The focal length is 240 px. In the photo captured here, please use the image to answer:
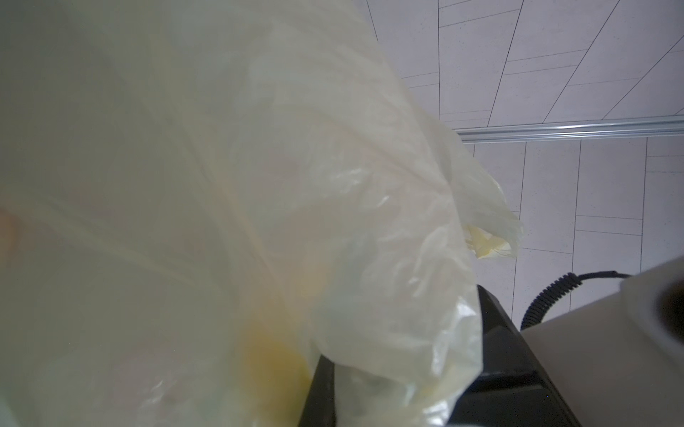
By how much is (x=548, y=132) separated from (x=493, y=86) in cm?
26.2

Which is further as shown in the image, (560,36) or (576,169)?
(576,169)

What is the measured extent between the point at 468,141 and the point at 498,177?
0.146 meters

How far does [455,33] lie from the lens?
0.490m

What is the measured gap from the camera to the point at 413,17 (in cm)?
47.0

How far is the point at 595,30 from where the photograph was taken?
1.478 ft

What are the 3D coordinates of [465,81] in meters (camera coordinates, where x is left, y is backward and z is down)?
(-0.330, -0.595, -0.335)

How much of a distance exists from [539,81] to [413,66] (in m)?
0.305

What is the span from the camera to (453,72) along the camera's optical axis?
22.69 inches

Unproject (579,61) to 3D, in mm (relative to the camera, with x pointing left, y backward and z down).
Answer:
(-526, -510, -327)

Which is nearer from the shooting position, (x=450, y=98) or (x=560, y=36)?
(x=560, y=36)

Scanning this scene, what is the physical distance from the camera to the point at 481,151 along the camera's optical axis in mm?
796

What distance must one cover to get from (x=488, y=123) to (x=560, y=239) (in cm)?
37.6

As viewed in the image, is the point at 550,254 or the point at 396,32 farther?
the point at 550,254

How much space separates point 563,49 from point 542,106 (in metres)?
0.180

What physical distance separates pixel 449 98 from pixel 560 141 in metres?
0.375

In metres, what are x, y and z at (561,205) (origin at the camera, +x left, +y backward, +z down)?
(-0.662, -0.691, -0.051)

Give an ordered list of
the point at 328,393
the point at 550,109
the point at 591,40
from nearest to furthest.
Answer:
1. the point at 328,393
2. the point at 591,40
3. the point at 550,109

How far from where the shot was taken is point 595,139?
0.676m

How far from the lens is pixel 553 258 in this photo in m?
0.680

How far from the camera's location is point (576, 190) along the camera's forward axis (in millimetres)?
681

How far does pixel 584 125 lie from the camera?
0.670 metres

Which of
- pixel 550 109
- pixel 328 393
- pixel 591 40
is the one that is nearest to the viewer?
pixel 328 393
